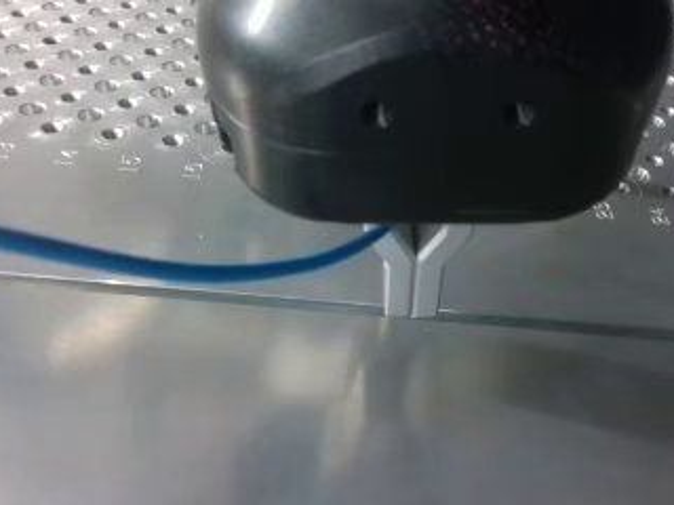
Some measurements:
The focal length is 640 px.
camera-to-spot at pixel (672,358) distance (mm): 173
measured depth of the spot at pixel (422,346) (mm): 168
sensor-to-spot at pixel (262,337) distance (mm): 165
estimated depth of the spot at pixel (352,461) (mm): 142
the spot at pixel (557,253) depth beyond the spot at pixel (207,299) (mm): 27
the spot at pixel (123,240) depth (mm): 186
